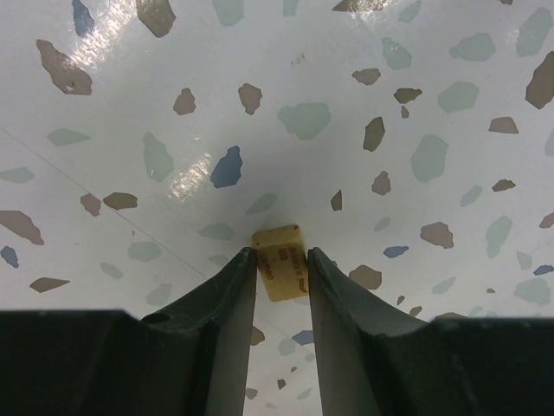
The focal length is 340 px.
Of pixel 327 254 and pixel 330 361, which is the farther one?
pixel 327 254

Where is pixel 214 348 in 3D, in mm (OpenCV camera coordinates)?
(-14, 26, 66)

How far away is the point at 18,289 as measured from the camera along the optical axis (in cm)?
16.2

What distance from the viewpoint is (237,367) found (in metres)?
0.098

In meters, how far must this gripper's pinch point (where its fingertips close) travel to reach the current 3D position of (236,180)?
0.037

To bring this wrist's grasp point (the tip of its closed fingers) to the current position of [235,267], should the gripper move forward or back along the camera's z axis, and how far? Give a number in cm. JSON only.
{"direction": "back", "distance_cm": 3.2}

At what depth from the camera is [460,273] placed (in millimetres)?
176

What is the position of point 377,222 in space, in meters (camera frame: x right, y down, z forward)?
(0.043, 0.004, 0.158)

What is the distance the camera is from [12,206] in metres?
0.142

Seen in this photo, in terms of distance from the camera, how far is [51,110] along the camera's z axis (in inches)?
4.91

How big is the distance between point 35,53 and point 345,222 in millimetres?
135

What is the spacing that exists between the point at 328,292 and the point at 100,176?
0.104 metres

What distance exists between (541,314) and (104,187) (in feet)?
0.790

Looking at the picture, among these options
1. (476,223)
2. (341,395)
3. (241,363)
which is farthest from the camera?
(476,223)

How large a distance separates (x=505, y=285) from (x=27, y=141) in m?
0.235

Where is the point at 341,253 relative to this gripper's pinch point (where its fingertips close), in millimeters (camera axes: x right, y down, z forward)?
(29, 1, 15)

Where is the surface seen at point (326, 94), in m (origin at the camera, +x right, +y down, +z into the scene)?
(0.016, -0.045, 0.129)

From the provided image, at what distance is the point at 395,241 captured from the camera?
164 millimetres

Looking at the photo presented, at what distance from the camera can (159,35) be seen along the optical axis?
0.380 feet

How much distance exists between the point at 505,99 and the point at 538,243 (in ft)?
0.269

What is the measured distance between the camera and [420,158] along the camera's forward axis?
0.144 m

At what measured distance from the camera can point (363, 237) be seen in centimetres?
16.1

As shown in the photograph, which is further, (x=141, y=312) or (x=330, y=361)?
(x=141, y=312)

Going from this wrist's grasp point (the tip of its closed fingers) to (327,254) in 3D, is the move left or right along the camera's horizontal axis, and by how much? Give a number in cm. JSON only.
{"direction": "right", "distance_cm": 2.2}

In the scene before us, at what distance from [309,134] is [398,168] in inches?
1.65

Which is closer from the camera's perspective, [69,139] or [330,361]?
[330,361]

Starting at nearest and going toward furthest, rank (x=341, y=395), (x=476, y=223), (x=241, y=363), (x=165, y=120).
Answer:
(x=341, y=395), (x=241, y=363), (x=165, y=120), (x=476, y=223)
